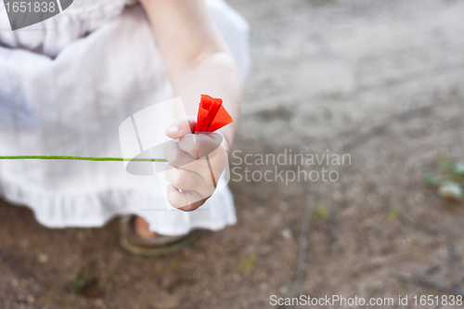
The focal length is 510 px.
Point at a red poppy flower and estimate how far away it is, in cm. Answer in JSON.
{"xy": [212, 115], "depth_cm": 38.1}
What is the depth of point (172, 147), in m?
0.400
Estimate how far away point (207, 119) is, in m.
0.385
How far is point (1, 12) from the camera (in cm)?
57.0
